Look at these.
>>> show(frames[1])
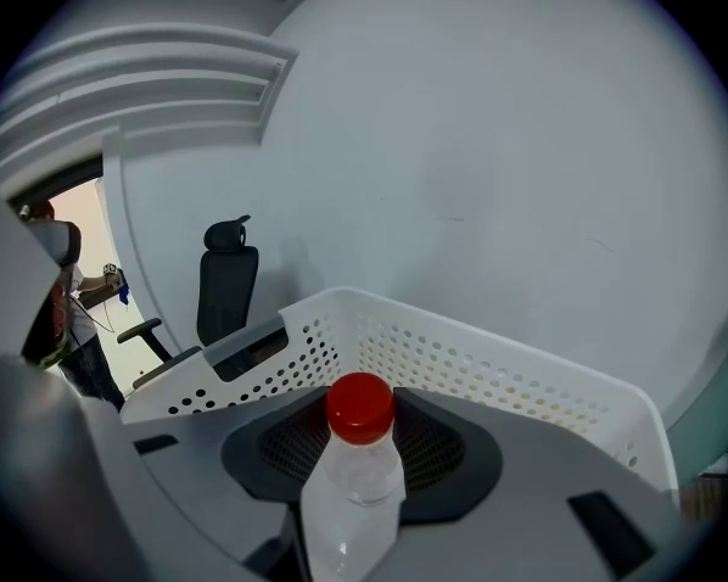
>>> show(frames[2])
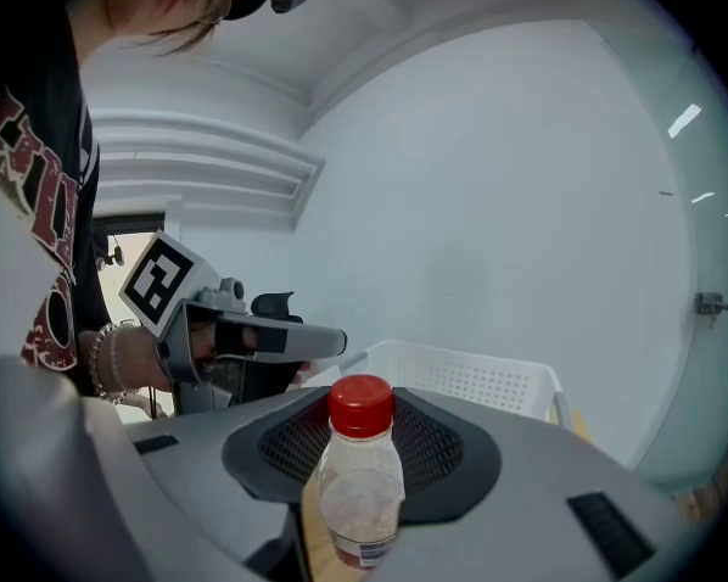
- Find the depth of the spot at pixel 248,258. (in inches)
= 51.7
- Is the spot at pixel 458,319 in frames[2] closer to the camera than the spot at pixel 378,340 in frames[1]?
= nope
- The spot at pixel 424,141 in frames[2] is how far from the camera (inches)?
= 29.7
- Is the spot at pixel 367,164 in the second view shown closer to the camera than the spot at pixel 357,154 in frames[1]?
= nope
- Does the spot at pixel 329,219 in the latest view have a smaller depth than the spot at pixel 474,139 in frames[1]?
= nope
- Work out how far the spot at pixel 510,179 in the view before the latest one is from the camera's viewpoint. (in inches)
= 15.2
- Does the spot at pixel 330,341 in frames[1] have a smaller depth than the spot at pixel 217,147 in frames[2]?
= yep
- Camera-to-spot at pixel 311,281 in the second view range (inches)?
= 57.9
